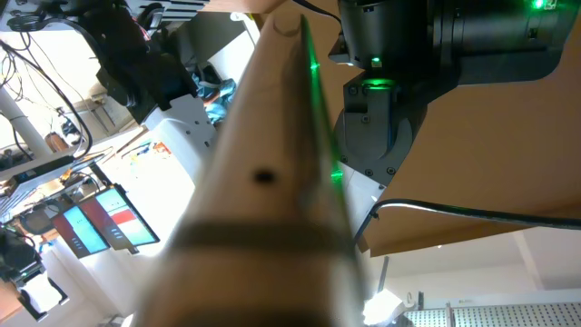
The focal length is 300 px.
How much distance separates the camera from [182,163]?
14.65 inches

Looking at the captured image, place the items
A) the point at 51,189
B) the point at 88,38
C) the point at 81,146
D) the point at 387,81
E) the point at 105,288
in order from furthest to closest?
the point at 105,288
the point at 51,189
the point at 81,146
the point at 88,38
the point at 387,81

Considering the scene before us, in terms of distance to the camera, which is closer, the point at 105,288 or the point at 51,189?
the point at 51,189

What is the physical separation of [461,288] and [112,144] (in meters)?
2.95

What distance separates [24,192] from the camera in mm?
1201

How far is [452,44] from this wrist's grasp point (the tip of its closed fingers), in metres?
0.17

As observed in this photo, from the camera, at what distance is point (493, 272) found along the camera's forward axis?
239.8cm

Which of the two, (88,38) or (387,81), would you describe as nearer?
(387,81)

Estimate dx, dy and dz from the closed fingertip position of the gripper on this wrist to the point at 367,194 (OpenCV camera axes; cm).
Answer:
(6.4, -0.9, 14.9)

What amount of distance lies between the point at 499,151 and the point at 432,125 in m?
0.15

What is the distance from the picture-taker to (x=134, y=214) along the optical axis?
5.408 ft

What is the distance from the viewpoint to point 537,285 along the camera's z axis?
2.27m

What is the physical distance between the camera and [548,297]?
2.27 meters

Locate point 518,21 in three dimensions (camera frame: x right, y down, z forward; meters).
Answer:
(0.120, -0.076, 0.154)

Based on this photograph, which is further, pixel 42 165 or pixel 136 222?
pixel 136 222

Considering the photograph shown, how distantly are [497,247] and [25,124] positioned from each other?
121.13 inches

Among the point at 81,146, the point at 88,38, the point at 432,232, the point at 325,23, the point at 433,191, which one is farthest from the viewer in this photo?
the point at 81,146

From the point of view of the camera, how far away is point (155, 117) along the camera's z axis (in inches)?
13.78

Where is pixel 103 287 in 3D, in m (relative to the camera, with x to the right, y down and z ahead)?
(-2.320, 1.515, 3.595)

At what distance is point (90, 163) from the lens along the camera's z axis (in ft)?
5.35

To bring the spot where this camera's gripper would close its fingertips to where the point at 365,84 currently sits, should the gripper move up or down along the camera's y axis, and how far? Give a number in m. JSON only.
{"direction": "up", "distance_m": 0.088}

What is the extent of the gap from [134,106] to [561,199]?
851 mm

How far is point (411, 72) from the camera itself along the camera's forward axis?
0.20 metres

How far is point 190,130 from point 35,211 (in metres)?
2.67

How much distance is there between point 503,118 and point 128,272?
4319 millimetres

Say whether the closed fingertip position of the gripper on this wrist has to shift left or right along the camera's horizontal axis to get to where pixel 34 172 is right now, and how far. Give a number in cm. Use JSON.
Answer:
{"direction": "left", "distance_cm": 101.0}

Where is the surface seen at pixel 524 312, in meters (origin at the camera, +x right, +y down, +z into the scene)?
(1.884, 1.200, 2.359)
